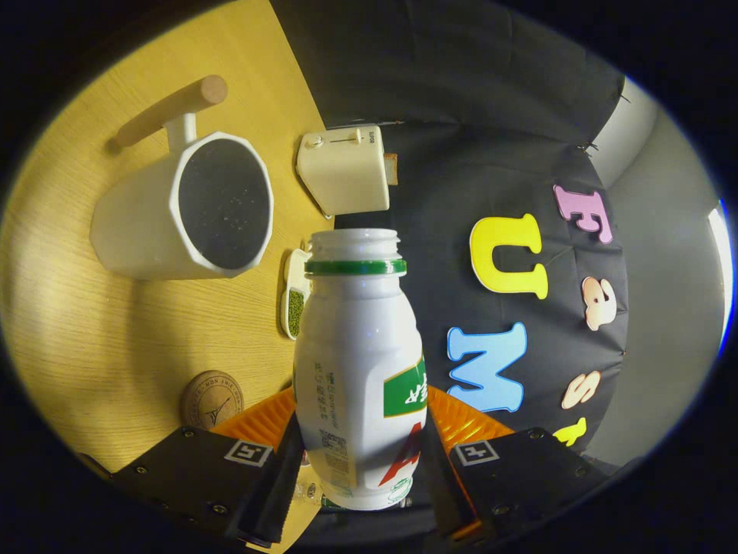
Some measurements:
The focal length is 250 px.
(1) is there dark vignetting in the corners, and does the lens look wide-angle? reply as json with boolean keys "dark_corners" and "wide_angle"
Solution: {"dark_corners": true, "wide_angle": true}
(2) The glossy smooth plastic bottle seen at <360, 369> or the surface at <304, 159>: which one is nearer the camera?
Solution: the glossy smooth plastic bottle seen at <360, 369>
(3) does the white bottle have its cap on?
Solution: no, its cap is off and you can see the bare threaded neck.
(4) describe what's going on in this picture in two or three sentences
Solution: a black and orange gripper is holding a white bottle with a green band over a light wooden table. a white mug-like container with a wooden handle, a cream toaster and a round coaster are on the table. behind it, colorful letters are stuck on a black cloth, and the whole view looks turned on its side.
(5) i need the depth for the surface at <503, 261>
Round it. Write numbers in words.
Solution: sixty-seven centimetres
